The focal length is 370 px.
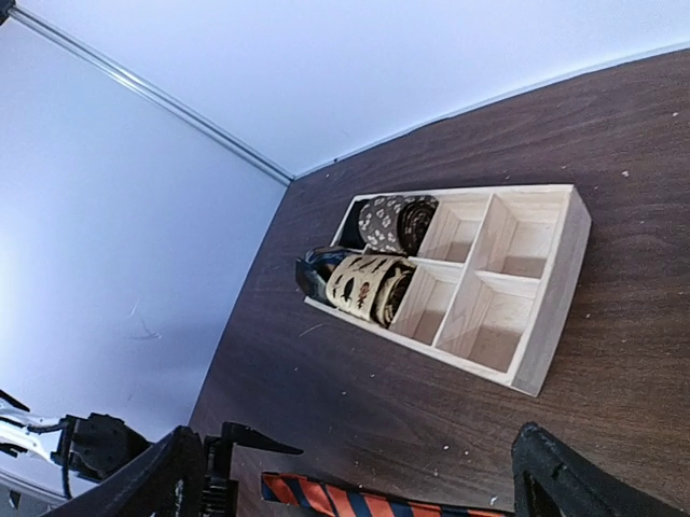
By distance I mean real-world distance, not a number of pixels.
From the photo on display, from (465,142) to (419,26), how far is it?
0.553 ft

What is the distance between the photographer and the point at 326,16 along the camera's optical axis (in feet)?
1.452

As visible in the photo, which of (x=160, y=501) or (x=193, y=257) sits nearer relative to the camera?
(x=160, y=501)

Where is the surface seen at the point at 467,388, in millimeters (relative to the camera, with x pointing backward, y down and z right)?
(-297, 116, 103)

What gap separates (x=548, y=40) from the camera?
34.1 centimetres

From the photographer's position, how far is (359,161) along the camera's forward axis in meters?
0.680

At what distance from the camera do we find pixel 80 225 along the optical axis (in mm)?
660

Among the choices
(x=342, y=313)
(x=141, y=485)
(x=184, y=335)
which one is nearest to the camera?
(x=141, y=485)

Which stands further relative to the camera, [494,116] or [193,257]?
[193,257]

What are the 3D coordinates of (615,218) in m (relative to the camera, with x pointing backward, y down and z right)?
(-0.254, -0.032, 0.225)

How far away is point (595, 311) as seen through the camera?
0.782 feet

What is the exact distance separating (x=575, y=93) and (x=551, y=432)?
360 mm

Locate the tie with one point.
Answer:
(356,502)

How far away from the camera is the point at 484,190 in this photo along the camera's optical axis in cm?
31.8

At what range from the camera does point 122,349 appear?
2.306 ft

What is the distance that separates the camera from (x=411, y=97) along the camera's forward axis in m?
0.535

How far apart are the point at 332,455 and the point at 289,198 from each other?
0.631 m

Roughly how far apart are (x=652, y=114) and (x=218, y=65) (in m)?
0.701
